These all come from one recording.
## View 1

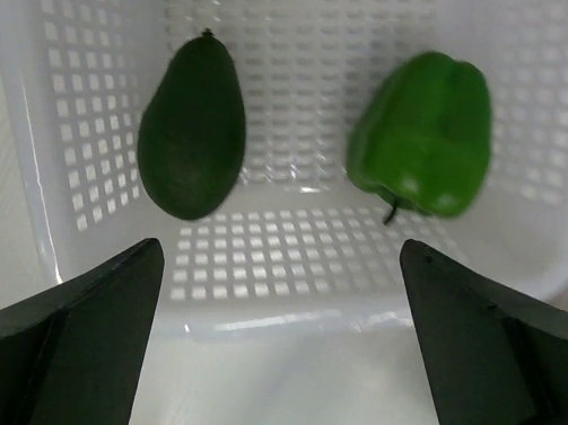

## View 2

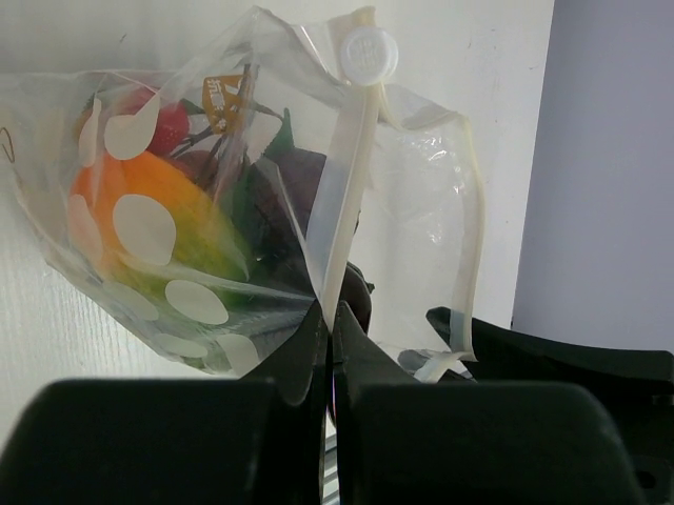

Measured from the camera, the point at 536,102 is 26 inches away.
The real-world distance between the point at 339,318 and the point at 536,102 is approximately 27 inches.
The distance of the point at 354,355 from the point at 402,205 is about 16 inches.
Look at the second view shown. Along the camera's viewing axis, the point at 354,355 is 4 inches out.
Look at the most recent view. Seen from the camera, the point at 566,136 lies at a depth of 28 inches.
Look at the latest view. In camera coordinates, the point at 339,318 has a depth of 5 inches.
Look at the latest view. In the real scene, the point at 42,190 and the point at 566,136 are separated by 30 inches, point to point.
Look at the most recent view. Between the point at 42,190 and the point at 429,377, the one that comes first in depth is the point at 429,377.
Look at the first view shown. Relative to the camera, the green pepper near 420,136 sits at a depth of 9 inches.
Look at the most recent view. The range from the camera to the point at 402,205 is 19 inches.
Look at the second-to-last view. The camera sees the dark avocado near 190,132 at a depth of 9 inches.
